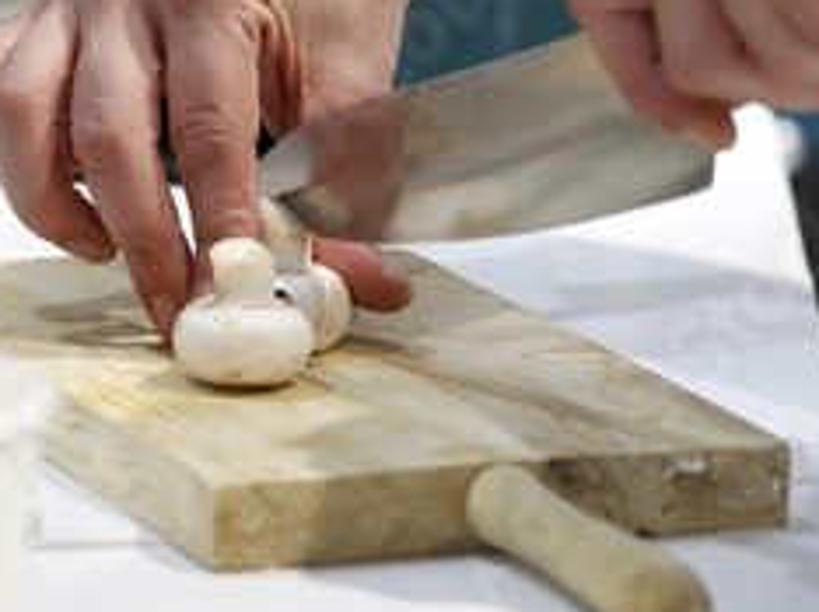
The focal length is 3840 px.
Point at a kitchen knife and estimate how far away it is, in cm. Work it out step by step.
Pixel: (481, 155)
Opposite edges: (260, 176), (701, 148)
Apparent span = sqrt((701 - 260)**2 + (176 - 148)**2) = 442 px
True span ~ 14.9 cm
Distance from the camera = focal length * true span / apparent span = 3840 * 14.9 / 442 = 129.4 cm
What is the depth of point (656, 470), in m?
1.21
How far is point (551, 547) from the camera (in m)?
1.15
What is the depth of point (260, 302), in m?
1.26
